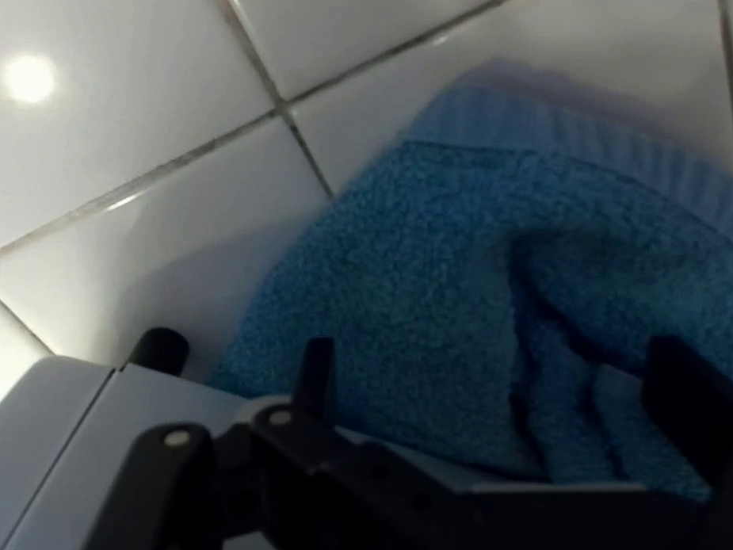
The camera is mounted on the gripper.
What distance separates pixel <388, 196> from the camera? Around 0.148 m
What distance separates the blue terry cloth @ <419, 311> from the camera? Around 0.161 m
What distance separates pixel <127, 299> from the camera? Around 0.190 m
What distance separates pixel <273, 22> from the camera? Around 0.146 m
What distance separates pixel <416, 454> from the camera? Around 0.182 m
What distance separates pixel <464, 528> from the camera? Around 0.075 m
